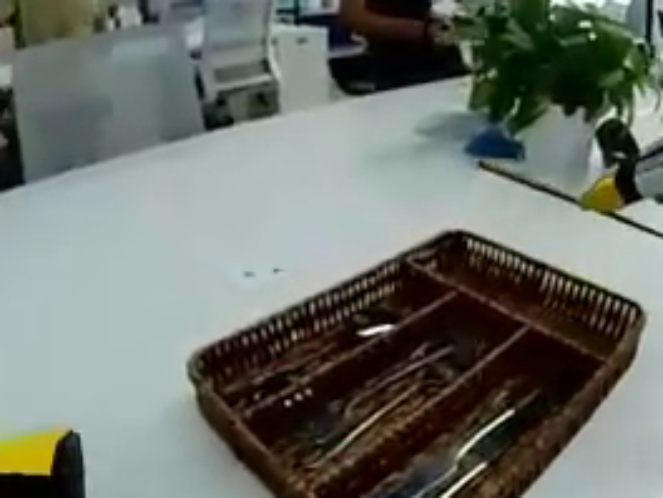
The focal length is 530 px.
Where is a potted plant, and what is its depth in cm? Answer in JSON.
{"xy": [558, 69], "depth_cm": 81.8}
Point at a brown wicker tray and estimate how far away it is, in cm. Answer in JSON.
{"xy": [350, 396], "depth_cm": 41.1}
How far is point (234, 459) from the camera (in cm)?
34.7
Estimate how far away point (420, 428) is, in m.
0.366
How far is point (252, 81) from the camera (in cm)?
294.0
